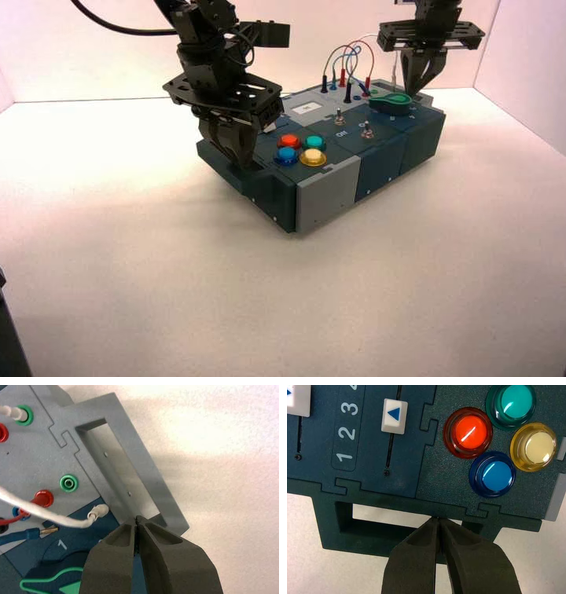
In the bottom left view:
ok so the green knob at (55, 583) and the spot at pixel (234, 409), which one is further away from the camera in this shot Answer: spot at pixel (234, 409)
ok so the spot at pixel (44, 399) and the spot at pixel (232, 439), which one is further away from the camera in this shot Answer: spot at pixel (232, 439)
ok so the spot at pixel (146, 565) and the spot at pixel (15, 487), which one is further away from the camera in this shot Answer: spot at pixel (15, 487)
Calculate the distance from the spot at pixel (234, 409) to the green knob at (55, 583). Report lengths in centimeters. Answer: 24.4
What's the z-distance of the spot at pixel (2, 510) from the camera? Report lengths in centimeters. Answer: 14.0
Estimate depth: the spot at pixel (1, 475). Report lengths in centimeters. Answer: 13.4
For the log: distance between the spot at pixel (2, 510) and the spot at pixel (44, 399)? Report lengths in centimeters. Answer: 9.1
